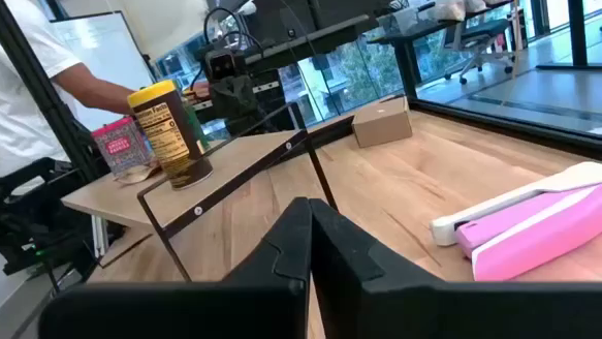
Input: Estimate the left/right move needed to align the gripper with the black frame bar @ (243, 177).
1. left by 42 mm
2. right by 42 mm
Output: 1
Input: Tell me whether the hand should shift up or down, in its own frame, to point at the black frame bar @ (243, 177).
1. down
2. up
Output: 1
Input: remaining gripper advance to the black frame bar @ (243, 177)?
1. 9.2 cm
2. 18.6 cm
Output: 2
